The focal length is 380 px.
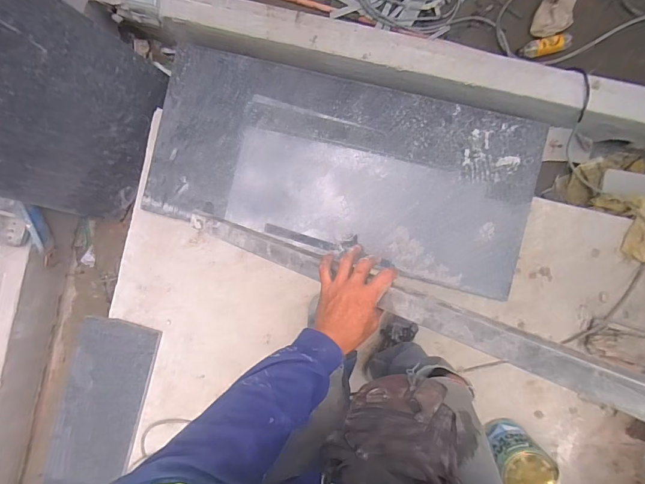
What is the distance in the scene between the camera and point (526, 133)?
124.9 centimetres

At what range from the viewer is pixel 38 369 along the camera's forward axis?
4.855 feet

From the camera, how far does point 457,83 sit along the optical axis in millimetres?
1252

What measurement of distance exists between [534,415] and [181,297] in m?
1.269

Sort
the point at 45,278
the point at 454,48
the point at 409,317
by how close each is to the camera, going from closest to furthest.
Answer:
the point at 409,317 < the point at 454,48 < the point at 45,278

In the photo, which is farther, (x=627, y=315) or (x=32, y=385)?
(x=32, y=385)

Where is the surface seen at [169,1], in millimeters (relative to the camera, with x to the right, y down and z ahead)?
(-528, -827, 1294)

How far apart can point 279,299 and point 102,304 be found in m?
0.792

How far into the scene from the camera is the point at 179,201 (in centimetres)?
130.0

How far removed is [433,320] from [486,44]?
4.421 ft

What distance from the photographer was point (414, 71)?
125.3cm

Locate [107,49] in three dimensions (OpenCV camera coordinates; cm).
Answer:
(-68.3, -61.2, 119.7)

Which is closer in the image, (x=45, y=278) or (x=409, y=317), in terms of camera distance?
(x=409, y=317)

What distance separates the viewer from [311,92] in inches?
50.66

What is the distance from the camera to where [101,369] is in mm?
1343

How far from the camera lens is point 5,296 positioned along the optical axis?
1.317 metres

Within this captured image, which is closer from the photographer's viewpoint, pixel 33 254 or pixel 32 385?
pixel 33 254

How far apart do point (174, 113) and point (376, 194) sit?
760mm

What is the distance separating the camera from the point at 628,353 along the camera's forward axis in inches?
47.83

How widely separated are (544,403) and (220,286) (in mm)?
1157

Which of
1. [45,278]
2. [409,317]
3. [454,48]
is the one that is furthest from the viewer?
[45,278]

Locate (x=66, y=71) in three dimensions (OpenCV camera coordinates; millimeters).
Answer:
(-774, -517, 1138)

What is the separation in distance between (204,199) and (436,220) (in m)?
0.790
